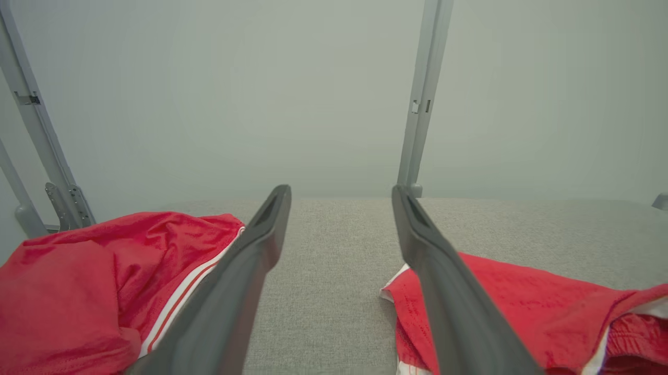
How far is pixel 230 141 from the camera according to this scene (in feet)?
2.308

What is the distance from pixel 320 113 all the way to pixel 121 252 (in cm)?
52.6

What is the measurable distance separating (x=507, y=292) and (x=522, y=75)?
659 mm

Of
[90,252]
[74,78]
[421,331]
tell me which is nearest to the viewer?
[421,331]

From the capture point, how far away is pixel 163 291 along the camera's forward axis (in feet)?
0.841

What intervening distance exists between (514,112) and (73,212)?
1360 mm

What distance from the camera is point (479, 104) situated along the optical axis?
0.700 m

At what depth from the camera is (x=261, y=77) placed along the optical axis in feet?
2.090

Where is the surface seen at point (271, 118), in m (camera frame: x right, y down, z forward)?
(-0.165, -0.164, 0.682)

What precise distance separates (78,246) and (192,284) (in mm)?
125

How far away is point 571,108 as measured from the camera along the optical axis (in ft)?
2.340

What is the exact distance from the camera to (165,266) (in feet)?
0.904

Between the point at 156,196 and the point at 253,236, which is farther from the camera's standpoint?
the point at 156,196

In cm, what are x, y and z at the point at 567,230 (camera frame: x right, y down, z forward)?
(37.1, 8.2, 39.2)

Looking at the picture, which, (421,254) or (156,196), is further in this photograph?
(156,196)

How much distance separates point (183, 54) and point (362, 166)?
540 millimetres

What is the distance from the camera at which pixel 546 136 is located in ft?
2.458

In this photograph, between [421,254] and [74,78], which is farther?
[74,78]

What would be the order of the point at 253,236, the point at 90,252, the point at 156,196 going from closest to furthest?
the point at 253,236, the point at 90,252, the point at 156,196

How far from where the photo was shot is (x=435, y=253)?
7.4 centimetres

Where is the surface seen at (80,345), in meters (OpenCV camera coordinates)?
(-0.182, 0.120, 0.172)

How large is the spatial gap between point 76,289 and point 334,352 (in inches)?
8.92

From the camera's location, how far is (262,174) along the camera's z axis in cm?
75.1
